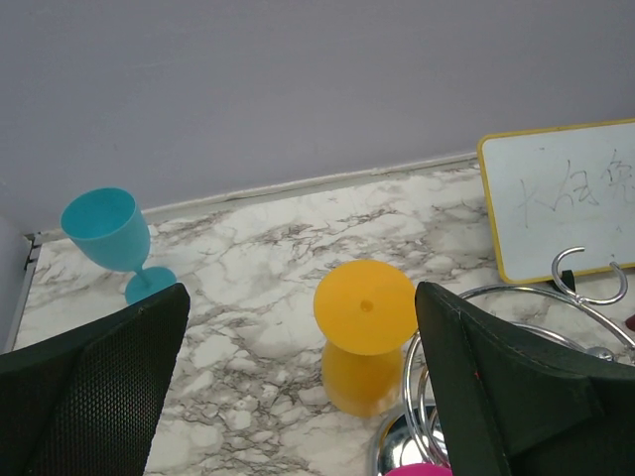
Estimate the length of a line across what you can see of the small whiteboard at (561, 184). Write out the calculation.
Real span: about 20.1 cm
Opposite edges: (555, 128), (571, 268)
Span in pixels = sqrt((571 - 555)^2 + (268 - 128)^2) = 141 px
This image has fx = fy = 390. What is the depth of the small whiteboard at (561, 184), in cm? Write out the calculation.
Depth = focal length * real span / span in pixels = 390 * 20.1 / 141 = 55.6 cm
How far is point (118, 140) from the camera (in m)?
0.566
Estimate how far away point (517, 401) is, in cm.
7.6
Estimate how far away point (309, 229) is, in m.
0.630
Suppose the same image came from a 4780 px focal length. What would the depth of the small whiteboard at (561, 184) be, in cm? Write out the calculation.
Depth = focal length * real span / span in pixels = 4780 * 20.1 / 141 = 681.4 cm
